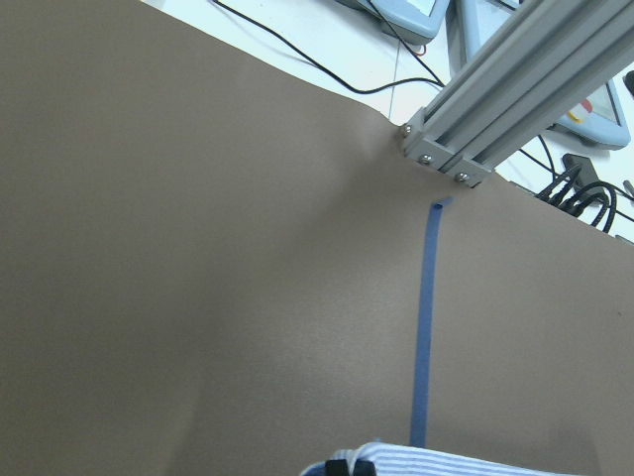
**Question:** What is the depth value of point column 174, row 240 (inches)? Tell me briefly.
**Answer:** Along the camera's viewing axis, point column 174, row 240 is 9 in out.

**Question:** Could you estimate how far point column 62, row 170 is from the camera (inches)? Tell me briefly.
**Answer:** From where the picture was taken, point column 62, row 170 is about 9 in away.

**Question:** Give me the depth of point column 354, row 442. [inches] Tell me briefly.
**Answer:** From where the picture was taken, point column 354, row 442 is about 9 in away.

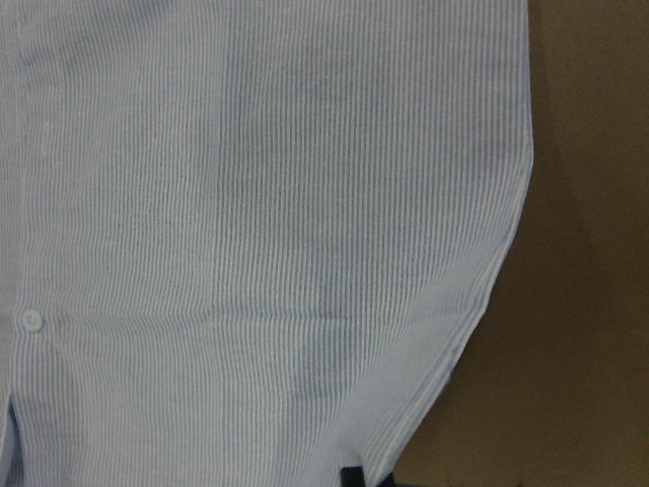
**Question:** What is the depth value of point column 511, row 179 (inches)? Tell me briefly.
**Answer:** Along the camera's viewing axis, point column 511, row 179 is 8 in out.

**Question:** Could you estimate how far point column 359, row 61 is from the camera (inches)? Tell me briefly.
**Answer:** From where the picture was taken, point column 359, row 61 is about 9 in away.

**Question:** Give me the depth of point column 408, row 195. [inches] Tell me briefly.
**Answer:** From where the picture was taken, point column 408, row 195 is about 9 in away.

